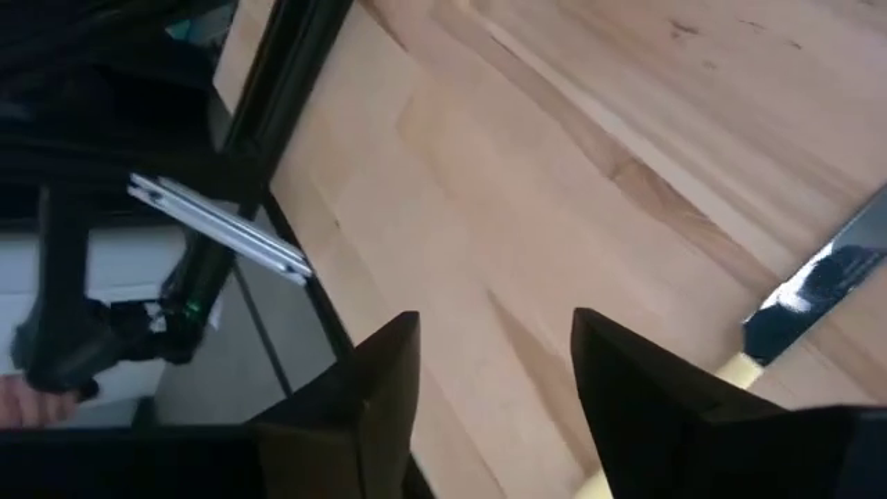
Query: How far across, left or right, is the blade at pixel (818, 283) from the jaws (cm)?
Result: Right: 11.8 cm
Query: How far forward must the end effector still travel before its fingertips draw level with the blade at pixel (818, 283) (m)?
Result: Roughly 0.047 m
